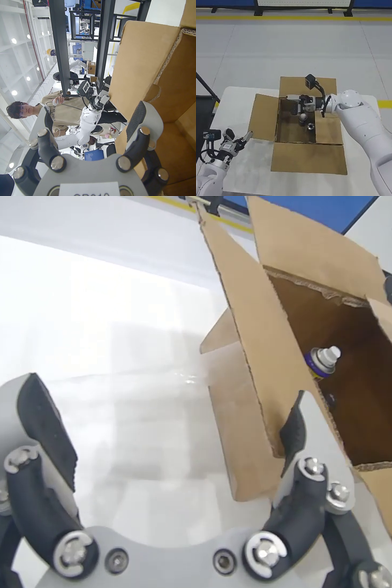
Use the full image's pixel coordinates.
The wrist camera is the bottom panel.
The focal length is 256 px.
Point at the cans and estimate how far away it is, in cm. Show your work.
Location: (323, 360)
Edges: (316, 348), (334, 372)
Apparent span = sqrt((334 - 316)**2 + (372 - 348)**2) = 30 px
Real span ~ 3.9 cm
Depth = focal length * real span / apparent span = 256 * 3.9 / 30 = 33.3 cm
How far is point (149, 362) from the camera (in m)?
0.372
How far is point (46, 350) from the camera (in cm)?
32.2
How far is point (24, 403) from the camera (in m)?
0.086
